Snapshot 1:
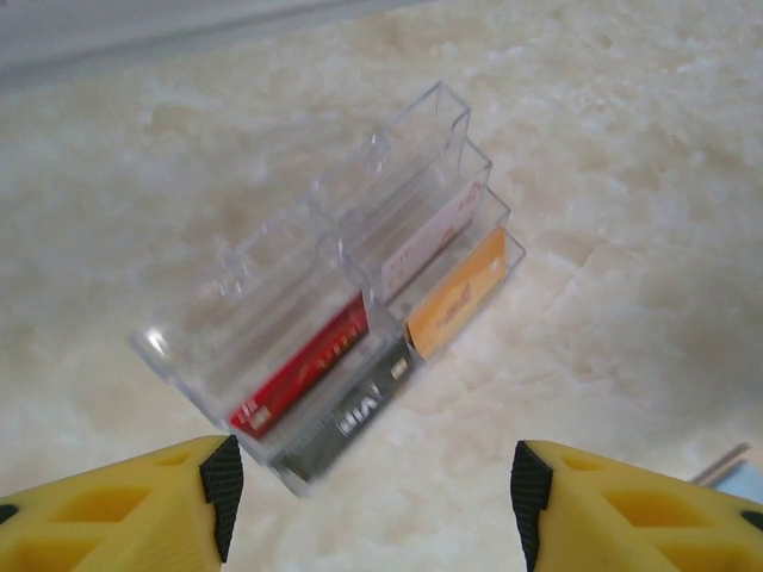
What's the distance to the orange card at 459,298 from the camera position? 276 mm from the camera.
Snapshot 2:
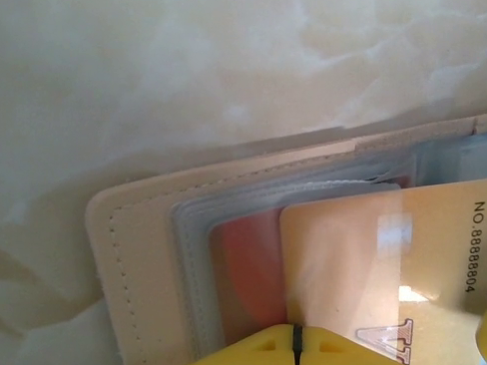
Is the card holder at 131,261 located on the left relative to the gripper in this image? Yes.
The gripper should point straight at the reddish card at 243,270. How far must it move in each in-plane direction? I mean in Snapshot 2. It needs 12 mm left and 21 mm up.
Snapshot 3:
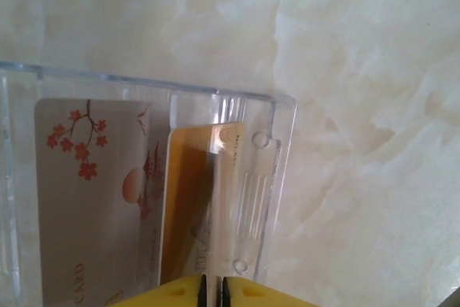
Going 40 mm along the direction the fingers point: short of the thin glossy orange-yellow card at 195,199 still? No.
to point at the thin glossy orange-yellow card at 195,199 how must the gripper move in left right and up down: Translate 6 mm left and 22 mm up.
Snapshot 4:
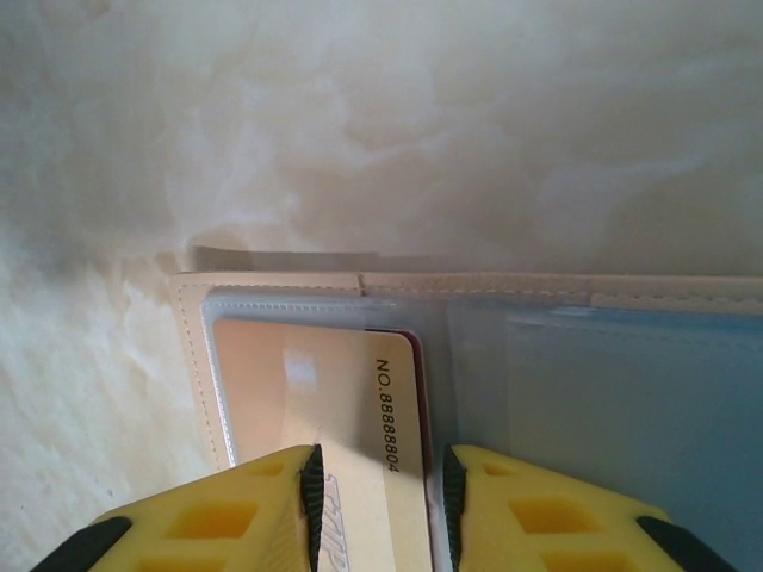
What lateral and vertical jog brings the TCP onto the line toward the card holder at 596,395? Slide 35 mm right and 23 mm up.
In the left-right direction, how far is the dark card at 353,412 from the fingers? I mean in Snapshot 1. Roughly 12 mm left.
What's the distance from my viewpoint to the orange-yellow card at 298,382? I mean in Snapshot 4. It's roughly 107 mm from the lens.
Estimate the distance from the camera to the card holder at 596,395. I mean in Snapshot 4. I'd estimate 77 mm.
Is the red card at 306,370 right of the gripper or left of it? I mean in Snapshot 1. I'm going with left.
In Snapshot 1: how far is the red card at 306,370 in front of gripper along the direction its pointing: Roughly 121 mm.
